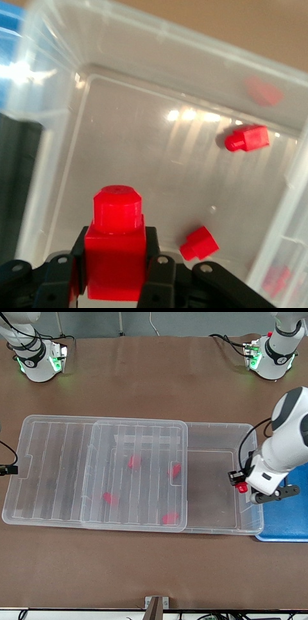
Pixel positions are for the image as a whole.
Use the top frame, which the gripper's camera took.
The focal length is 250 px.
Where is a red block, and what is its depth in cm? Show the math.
Position in the image: (115, 248)
Edges: (84, 243), (146, 243)
Size in pixels = 146 - 84 = 62 px
Actual size ≈ 3.2 cm
Depth = focal length · actual size / size in pixels = 250 · 3.2 / 62 = 12.9 cm
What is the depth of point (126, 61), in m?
0.289
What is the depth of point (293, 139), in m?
0.404
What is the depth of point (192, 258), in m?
0.402
